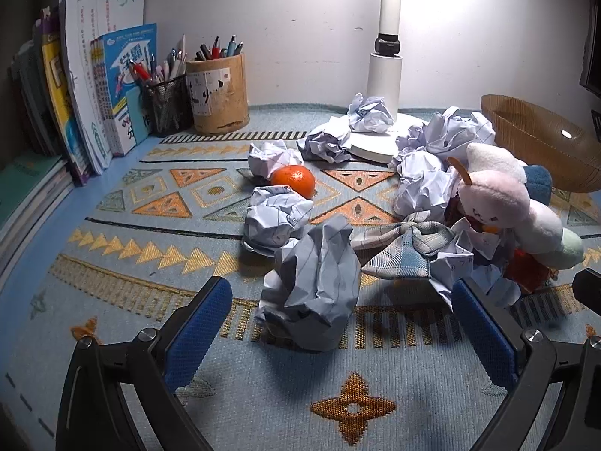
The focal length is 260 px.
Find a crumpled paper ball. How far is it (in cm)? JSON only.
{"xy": [315, 290], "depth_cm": 10.9}
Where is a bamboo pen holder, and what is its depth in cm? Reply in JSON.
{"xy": [219, 92], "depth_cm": 33.0}
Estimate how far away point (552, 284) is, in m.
0.167
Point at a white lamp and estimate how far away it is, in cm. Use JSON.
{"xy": [386, 80], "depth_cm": 32.8}
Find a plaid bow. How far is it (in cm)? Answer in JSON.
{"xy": [403, 251], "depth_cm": 14.5}
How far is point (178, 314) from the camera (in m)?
0.074
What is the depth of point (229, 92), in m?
0.339
